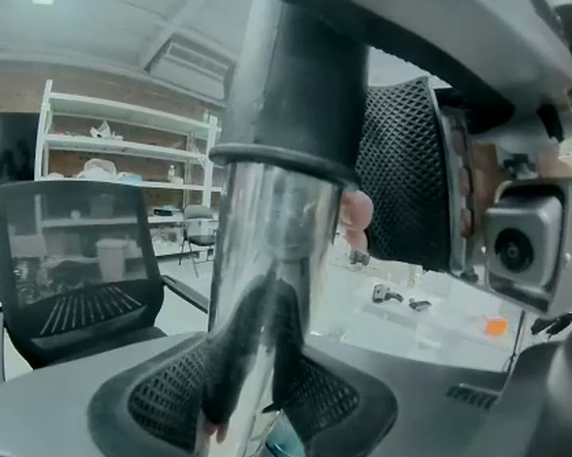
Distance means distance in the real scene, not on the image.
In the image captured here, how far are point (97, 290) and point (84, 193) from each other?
1.042 ft

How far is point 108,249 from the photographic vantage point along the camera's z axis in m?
0.504

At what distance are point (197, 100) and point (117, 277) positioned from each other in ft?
12.016

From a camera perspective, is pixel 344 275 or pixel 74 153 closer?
pixel 74 153

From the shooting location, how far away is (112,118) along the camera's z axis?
1.959 meters

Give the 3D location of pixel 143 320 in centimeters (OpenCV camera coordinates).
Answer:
(-50.0, 34.0, 59.4)

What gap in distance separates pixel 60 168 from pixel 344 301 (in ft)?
12.529

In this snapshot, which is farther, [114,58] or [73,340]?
[114,58]

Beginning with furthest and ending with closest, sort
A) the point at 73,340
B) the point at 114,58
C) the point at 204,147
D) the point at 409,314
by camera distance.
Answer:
the point at 204,147 → the point at 114,58 → the point at 409,314 → the point at 73,340

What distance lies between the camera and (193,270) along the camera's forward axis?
7.845 feet

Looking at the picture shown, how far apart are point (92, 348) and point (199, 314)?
1.180 m

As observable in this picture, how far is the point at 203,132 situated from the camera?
2879 mm

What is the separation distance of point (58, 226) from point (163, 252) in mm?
2229

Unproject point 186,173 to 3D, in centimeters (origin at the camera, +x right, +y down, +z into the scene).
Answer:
(-162.6, -95.0, 314.7)

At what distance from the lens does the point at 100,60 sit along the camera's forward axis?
162.4cm

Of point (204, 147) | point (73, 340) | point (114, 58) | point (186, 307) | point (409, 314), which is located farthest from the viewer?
point (204, 147)

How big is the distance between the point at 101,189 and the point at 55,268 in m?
0.298

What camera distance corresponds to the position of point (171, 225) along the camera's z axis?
2972 mm

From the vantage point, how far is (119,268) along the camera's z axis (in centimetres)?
52.4

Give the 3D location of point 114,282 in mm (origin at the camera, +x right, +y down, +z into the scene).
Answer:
(-532, 174, 503)

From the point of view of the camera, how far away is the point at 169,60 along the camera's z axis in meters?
2.016

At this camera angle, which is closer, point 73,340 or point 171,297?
point 73,340

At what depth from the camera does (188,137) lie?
9.978 ft
